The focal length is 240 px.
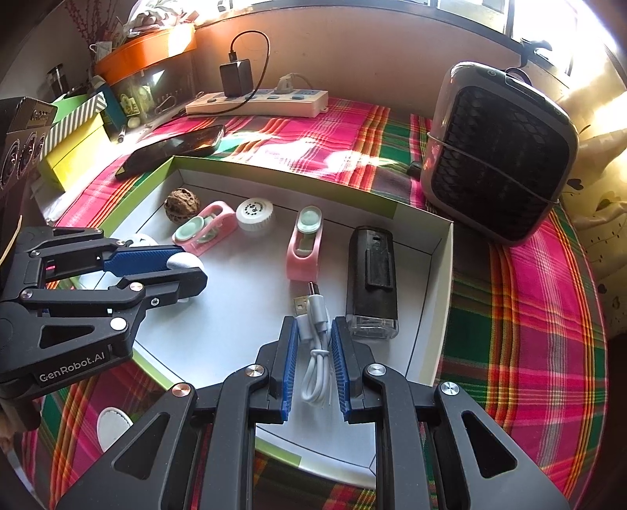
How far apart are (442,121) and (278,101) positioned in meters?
0.252

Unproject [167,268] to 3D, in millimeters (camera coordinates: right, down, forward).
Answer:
(-94, 3, 138)

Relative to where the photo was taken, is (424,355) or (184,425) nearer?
(184,425)

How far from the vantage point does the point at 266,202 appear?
0.529 ft

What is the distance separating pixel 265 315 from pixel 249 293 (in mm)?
18

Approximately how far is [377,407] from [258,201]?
0.470ft

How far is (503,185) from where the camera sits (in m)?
0.125

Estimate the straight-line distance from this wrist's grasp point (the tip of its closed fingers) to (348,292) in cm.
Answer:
2.9

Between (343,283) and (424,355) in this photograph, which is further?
(343,283)

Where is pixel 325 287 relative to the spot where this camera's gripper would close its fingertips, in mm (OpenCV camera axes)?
(7, -22, 16)

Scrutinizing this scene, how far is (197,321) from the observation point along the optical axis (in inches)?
5.27

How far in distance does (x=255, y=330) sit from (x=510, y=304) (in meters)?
0.180

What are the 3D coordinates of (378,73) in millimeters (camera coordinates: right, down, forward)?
(121, -341, 323)

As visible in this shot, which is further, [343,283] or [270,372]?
[343,283]

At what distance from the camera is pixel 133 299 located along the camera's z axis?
87 mm

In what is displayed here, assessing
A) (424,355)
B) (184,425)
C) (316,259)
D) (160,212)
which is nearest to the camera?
(184,425)

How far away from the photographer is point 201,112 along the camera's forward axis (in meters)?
0.334

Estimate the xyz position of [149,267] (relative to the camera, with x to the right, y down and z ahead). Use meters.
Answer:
(-0.104, 0.003, 0.129)

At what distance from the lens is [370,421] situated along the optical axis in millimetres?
67

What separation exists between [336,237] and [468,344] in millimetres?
115

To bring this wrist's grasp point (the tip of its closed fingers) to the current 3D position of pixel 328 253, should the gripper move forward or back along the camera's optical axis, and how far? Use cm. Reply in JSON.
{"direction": "forward", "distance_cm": 3.0}

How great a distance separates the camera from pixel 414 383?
0.242ft

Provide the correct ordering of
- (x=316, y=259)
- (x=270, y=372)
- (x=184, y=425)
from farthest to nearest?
(x=316, y=259), (x=270, y=372), (x=184, y=425)

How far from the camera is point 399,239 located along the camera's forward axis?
6.26 inches

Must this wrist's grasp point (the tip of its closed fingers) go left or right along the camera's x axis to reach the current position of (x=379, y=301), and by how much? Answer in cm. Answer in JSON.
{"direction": "right", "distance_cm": 3.3}

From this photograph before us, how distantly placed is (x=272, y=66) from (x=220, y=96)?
139 mm

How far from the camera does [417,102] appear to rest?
13.16 inches
